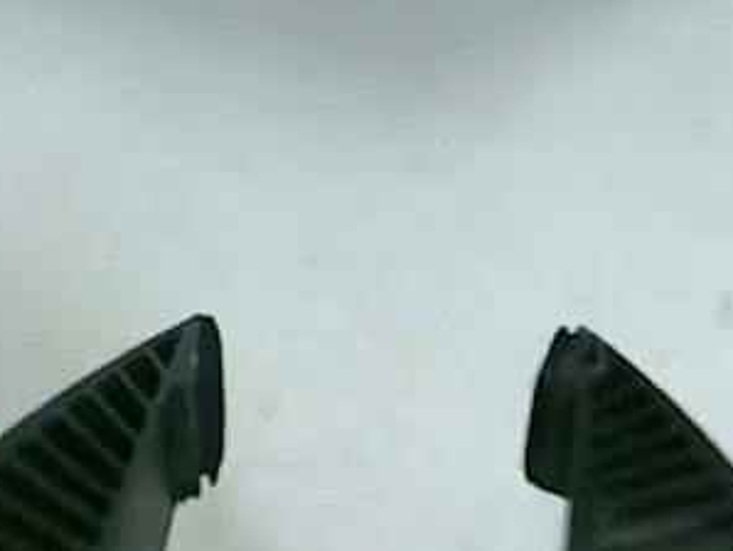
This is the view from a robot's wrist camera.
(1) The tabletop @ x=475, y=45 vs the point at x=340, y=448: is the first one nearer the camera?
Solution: no
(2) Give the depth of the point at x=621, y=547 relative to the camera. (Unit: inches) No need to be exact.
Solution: 4 in
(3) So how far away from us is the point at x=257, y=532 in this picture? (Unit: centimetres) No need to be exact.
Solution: 29 cm
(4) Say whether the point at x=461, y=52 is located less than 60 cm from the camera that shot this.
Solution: yes
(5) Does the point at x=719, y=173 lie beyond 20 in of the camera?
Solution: no
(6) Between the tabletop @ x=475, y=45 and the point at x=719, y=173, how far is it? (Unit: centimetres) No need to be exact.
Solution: 8 cm
